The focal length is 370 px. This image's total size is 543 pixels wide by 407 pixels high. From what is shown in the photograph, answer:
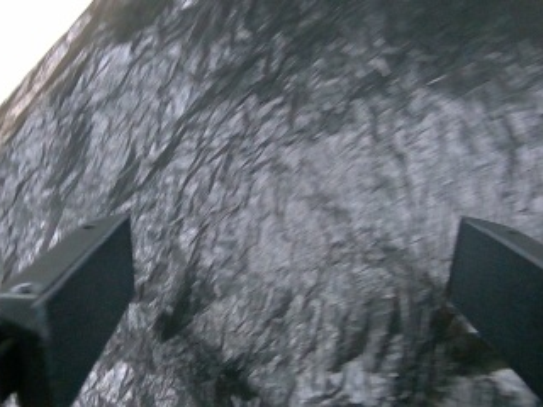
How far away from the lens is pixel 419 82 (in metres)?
0.119

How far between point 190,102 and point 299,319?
0.075 meters

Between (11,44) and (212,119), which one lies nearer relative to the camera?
(212,119)

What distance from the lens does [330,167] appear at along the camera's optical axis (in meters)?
0.109

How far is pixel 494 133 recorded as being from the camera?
11.3cm

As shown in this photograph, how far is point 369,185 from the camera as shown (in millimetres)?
108

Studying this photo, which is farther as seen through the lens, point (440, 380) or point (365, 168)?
point (365, 168)

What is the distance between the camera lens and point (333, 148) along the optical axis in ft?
0.366

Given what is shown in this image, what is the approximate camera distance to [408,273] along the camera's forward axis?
100mm

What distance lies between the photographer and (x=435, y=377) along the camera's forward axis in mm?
90

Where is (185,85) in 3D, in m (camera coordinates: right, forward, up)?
(-0.029, 0.121, 0.039)

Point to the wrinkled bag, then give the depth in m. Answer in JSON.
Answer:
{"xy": [302, 195], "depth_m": 0.107}

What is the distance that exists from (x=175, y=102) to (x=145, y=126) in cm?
1.3

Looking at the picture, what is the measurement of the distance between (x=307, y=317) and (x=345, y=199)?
3.5cm

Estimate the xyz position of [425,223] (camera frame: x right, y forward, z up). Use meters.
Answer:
(0.043, 0.106, -0.006)

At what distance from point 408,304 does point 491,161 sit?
0.050 meters

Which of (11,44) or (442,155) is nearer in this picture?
(442,155)

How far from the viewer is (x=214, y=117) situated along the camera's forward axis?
0.115m
